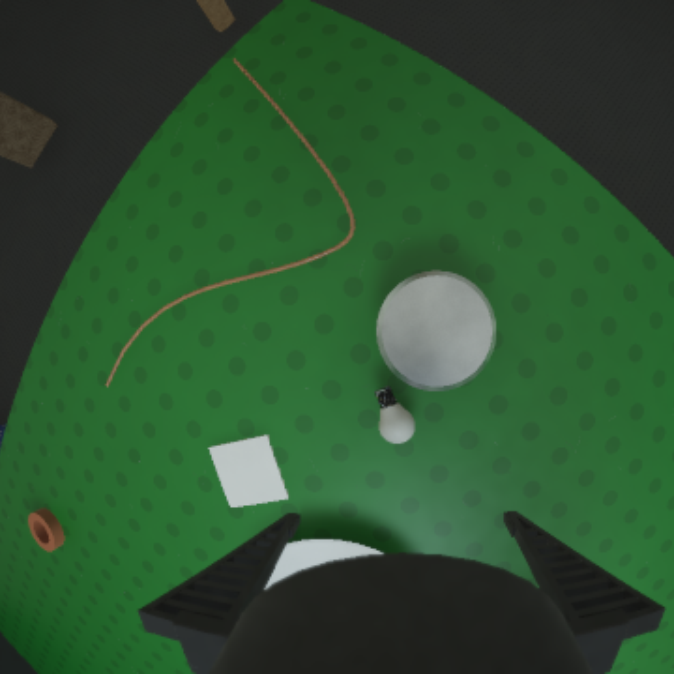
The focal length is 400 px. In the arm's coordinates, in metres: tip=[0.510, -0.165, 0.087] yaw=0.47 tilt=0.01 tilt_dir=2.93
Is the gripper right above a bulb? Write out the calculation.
Bulb: at (394, 418)
Going straight down, the gripper lands at: (403, 434)
Error right in the picture: about -0.006 m
Error up in the picture: about 0.012 m
Picture right, in the arm's axes = (cos(yaw), sin(yaw)) = (cos(0.47), sin(0.47)) = (0.892, 0.453)
Picture up, in the arm's axes = (-sin(yaw), cos(yaw)) = (-0.453, 0.892)
Move = error right * picture right + error up * picture up = -0.006 * (0.892, 0.453) + 0.012 * (-0.453, 0.892) = (-0.011, 0.008) m
New position = tip + move = (0.510, -0.165) + (-0.011, 0.008) = (0.499, -0.157) m
Distance to move = sqrt((-0.011)^2 + 0.008^2) = 0.014 m
Lined up (within 0.02 m)? 0.014 < 0.02, so yes
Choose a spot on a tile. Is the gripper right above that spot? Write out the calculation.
Tile: at (249, 472)
Going straight down, the gripper lands at: (403, 434)
Error right in the picture: about -0.131 m
Error up in the picture: about -0.043 m
Picture right, in the arm's axes = (cos(yaw), sin(yaw)) = (cos(0.47), sin(0.47)) = (0.892, 0.453)
Picture up, in the arm's axes = (-sin(yaw), cos(yaw)) = (-0.453, 0.892)
Move = error right * picture right + error up * picture up = -0.131 * (0.892, 0.453) + (-0.043) * (-0.453, 0.892) = (-0.097, -0.098) m
New position = tip + move = (0.510, -0.165) + (-0.097, -0.098) = (0.413, -0.263) m
Distance to move = sqrt((-0.097)^2 + (-0.098)^2) = 0.138 m
Lined up (within 0.02 m)? 0.138 >= 0.02, so no
